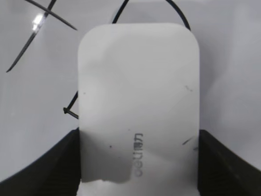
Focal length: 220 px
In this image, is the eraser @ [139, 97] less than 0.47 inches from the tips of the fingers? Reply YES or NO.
NO.

